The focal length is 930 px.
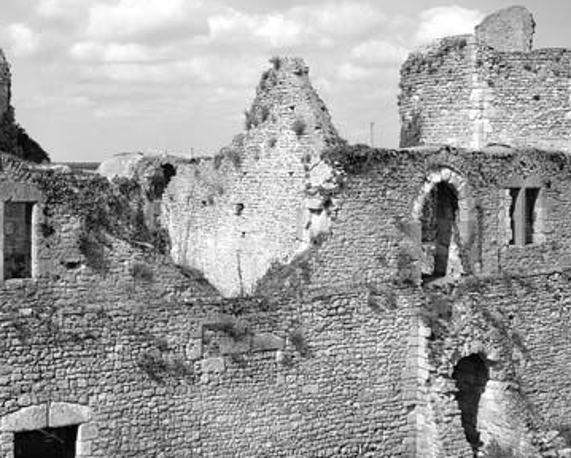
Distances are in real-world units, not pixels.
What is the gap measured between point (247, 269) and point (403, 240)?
4.11 m

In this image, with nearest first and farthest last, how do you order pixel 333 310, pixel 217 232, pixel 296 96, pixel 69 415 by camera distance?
pixel 69 415, pixel 333 310, pixel 296 96, pixel 217 232

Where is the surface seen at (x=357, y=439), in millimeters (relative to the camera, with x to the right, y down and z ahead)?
(1254, 3697, 16419)

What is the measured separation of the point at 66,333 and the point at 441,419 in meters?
6.96

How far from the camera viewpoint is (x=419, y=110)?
1011 inches

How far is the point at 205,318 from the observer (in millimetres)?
14784

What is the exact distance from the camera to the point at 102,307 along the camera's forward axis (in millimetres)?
14224

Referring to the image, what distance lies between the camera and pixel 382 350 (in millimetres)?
16686

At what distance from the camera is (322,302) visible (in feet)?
52.4

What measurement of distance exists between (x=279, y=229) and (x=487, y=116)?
319 inches

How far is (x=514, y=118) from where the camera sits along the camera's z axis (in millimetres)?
25036

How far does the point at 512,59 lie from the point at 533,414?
35.5 ft

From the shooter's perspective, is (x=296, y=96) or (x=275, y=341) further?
(x=296, y=96)

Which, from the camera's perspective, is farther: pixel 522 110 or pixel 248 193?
pixel 522 110

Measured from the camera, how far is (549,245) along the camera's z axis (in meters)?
21.8

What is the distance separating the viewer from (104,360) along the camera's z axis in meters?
13.9

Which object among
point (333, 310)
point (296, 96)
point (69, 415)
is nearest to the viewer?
point (69, 415)

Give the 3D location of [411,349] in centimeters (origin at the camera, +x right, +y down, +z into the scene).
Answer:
(228, 218, 1698)

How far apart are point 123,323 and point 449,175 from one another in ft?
28.2

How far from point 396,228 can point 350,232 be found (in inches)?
44.1

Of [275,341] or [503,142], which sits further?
[503,142]

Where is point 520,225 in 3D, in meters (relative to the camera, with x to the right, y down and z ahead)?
(5.34, -0.09, 21.30)

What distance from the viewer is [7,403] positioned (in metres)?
13.2
